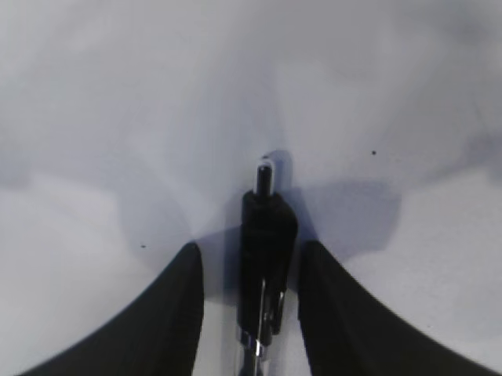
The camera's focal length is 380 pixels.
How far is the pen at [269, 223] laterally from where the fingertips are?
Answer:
Right by 0.006 m
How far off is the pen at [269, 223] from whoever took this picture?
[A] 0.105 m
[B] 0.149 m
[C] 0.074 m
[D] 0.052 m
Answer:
A
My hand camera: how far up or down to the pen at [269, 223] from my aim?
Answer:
Up by 0.017 m
